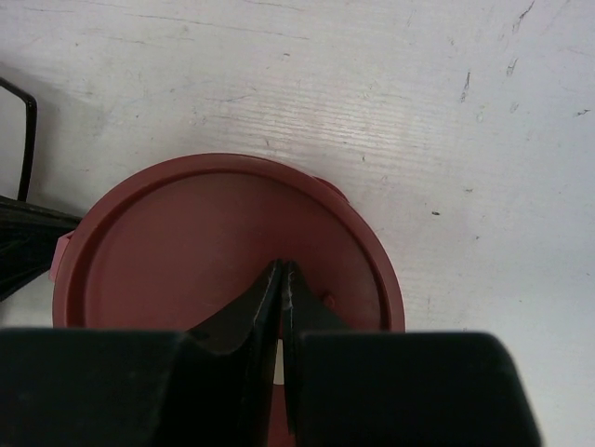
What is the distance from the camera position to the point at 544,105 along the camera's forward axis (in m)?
0.19

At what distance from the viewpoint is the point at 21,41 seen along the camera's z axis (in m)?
0.20

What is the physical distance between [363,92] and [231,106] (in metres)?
0.07

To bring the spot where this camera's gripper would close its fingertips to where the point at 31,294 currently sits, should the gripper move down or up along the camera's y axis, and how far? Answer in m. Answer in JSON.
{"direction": "down", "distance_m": 0.024}

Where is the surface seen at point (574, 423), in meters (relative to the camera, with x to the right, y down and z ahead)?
(0.172, 0.121, 0.225)

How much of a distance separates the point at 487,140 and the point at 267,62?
12.6cm

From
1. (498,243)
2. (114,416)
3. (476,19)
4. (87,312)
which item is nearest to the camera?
(114,416)

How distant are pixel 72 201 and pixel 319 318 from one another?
0.19 m

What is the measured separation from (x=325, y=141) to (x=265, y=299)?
12.4 cm

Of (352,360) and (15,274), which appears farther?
(15,274)

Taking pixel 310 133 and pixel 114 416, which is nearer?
pixel 114 416

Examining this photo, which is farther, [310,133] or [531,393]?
[531,393]

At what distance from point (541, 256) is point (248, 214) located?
0.17 meters

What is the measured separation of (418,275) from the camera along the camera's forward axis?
8.34 inches

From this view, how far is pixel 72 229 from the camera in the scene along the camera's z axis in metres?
0.19

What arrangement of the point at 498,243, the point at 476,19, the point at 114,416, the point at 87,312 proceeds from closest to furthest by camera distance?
the point at 114,416 → the point at 87,312 → the point at 476,19 → the point at 498,243

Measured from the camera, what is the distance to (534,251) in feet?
0.68

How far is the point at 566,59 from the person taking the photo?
18.7cm

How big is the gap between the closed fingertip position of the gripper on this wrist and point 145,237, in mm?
58

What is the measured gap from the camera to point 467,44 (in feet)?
0.62

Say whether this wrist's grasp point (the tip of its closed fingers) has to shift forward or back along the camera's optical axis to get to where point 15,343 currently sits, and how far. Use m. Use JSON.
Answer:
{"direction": "back", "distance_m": 0.117}

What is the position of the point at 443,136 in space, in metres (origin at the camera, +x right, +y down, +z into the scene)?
(0.079, -0.050, 0.197)

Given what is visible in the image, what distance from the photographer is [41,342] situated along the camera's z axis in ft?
0.11

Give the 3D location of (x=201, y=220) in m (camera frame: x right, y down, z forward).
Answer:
(-0.039, -0.004, 0.147)

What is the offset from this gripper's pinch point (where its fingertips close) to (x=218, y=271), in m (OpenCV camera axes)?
(-0.027, 0.001, 0.003)

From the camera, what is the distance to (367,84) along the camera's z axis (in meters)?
0.19

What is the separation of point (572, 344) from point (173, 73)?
0.28 meters
